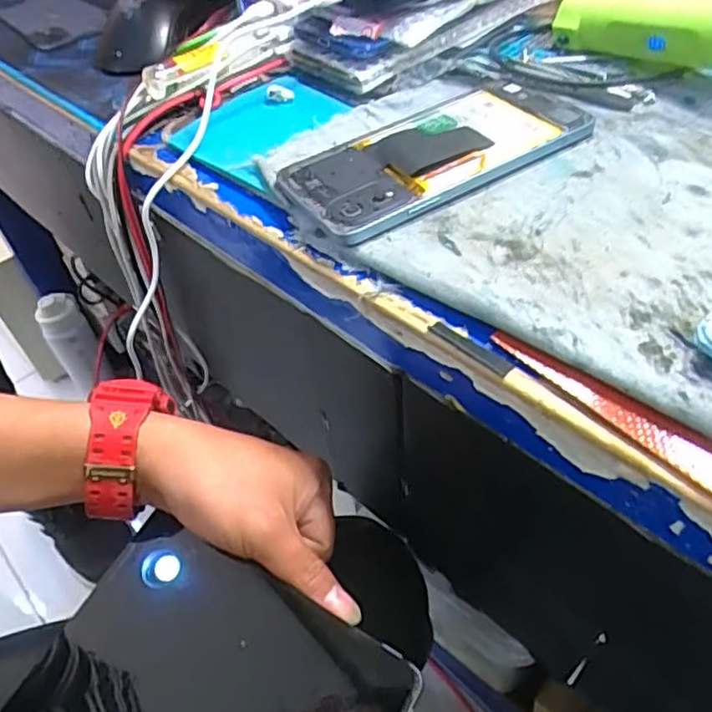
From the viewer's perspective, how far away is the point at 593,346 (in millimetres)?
240

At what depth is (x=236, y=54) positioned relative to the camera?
457 millimetres

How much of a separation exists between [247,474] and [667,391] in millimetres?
198

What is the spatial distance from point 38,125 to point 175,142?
197 mm

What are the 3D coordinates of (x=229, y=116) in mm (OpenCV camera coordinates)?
(-83, -158, 420)

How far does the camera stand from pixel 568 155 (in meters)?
0.340

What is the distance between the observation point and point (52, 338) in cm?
120.2

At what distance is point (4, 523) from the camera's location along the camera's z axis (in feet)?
4.080

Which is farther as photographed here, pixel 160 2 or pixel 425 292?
pixel 160 2

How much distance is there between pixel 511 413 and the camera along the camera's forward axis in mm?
258

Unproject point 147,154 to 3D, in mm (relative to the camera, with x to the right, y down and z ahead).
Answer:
(-134, -130, 412)

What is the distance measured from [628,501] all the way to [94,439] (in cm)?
24.6

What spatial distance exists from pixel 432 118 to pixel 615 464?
23.2cm

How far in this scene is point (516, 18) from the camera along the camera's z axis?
46.2 cm

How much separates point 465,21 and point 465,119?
0.120m

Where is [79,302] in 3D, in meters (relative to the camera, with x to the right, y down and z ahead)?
(-0.511, -0.100, 1.182)

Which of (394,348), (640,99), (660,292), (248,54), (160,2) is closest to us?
(660,292)

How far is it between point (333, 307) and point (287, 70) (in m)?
0.229

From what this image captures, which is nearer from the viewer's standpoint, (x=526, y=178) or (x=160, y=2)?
(x=526, y=178)

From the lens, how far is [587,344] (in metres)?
0.240

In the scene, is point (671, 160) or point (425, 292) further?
point (671, 160)

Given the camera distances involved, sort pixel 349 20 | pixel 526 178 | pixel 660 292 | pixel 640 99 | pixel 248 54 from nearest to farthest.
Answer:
1. pixel 660 292
2. pixel 526 178
3. pixel 640 99
4. pixel 349 20
5. pixel 248 54

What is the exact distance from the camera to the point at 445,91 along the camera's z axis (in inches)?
15.55
